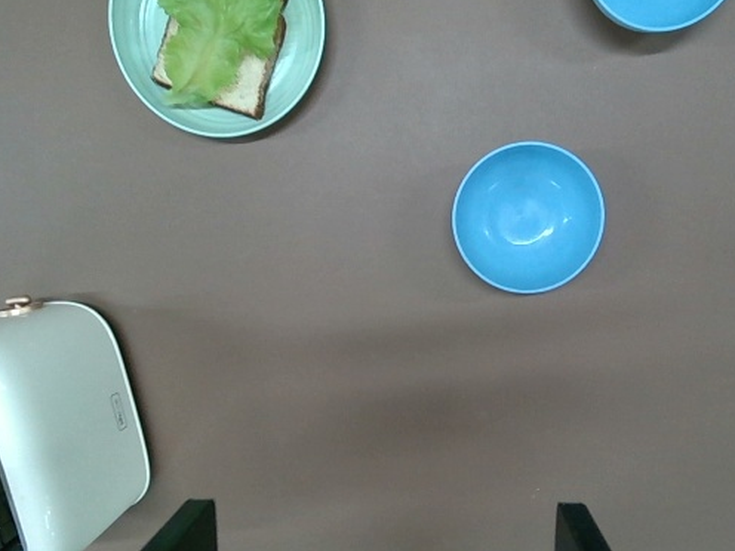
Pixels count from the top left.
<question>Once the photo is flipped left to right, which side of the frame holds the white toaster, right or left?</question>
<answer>Right</answer>
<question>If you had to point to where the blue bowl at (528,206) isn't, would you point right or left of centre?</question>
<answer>Left</answer>
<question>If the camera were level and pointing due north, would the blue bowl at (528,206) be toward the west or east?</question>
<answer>East</answer>
